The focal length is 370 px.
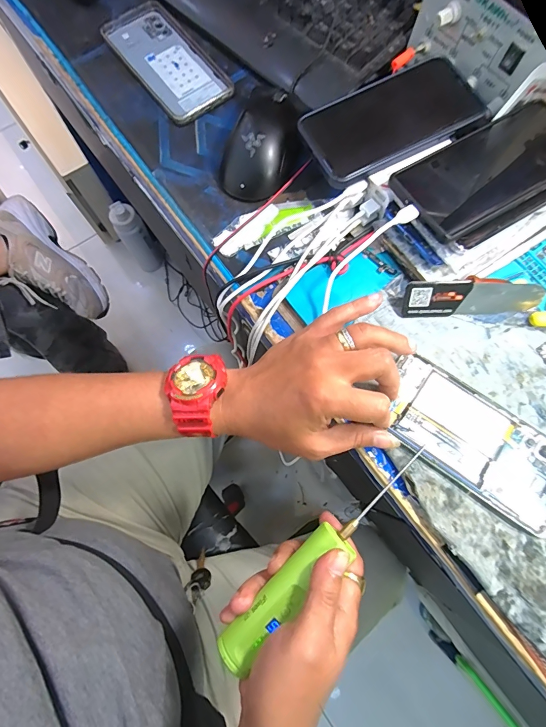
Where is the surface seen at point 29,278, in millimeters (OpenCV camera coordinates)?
(-457, -159, 688)

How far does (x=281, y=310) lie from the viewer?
1.111 ft

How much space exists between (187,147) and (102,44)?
0.610 ft

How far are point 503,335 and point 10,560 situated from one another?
0.463 m

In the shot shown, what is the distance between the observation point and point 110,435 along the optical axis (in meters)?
0.297

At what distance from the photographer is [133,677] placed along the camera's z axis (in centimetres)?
29.1

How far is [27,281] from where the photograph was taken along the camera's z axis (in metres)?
0.691

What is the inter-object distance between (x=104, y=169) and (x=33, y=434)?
2.942 feet

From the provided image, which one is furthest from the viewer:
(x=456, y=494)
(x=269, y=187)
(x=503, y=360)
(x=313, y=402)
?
(x=269, y=187)

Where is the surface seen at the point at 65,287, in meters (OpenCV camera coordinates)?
(-0.402, -0.148, 0.713)

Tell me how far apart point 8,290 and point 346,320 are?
2.266 ft

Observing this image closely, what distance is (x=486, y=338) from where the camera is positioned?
1.064 feet

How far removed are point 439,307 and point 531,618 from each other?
9.66 inches

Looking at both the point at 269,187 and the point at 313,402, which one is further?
the point at 269,187

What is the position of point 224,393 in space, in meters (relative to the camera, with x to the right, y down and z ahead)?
(-0.039, 0.024, 0.295)

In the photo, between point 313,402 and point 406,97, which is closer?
point 313,402

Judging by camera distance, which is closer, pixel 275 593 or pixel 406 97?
pixel 275 593

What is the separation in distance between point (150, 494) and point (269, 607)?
0.281 meters

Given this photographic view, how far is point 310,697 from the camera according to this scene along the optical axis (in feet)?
0.743

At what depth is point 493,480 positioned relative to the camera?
0.934 ft

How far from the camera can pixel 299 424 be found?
0.881ft

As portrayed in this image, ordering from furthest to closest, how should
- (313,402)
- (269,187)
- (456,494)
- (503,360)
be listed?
1. (269,187)
2. (503,360)
3. (456,494)
4. (313,402)

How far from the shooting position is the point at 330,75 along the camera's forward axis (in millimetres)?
383
